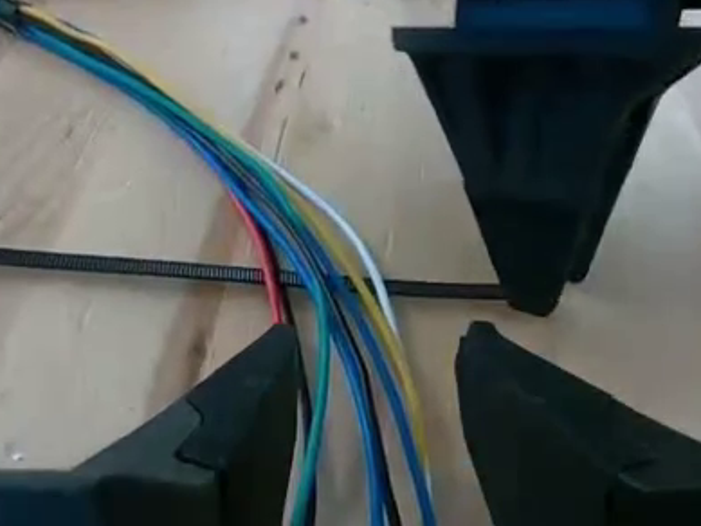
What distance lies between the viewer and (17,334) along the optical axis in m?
0.13

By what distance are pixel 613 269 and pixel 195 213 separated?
129mm

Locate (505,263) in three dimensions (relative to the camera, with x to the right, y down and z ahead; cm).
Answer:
(4.0, 0.0, 15.3)

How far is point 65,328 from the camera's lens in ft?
0.43

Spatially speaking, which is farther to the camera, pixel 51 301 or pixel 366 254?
pixel 366 254

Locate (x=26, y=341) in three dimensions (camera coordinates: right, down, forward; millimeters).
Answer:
(-72, 17, 126)

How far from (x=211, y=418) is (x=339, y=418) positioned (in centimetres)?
7.0

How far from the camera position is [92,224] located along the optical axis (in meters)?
0.15

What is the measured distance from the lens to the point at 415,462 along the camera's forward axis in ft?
0.43

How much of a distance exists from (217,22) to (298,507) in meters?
0.18

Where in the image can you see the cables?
[278,229]

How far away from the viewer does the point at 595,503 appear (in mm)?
63

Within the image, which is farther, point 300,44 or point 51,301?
point 300,44

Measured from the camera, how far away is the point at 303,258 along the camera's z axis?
0.15m

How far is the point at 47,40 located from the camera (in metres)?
0.19

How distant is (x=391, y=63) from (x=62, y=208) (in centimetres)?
13.9

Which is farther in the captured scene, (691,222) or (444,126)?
(691,222)

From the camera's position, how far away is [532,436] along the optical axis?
7.6cm
